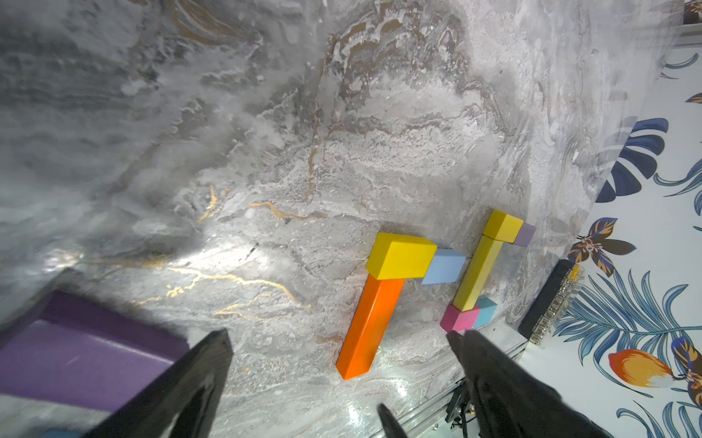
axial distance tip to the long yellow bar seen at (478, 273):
160mm
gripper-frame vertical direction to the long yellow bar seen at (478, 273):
down
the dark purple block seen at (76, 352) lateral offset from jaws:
102mm to the left
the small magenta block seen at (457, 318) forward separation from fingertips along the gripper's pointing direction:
143mm
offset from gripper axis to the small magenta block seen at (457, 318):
134mm to the right, 155mm down
